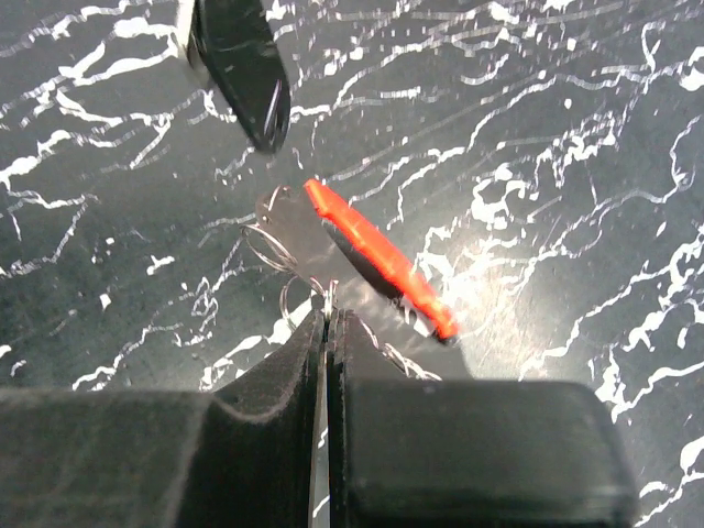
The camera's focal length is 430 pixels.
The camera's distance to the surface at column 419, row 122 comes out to 28 cm.
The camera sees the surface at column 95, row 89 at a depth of 26 cm.
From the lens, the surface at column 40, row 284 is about 23 cm away.
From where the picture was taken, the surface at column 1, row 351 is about 23 cm away.
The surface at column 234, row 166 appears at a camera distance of 26 cm.
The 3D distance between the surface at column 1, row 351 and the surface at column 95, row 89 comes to 16 cm.
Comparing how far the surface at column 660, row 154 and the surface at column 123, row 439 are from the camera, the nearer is the surface at column 123, row 439.
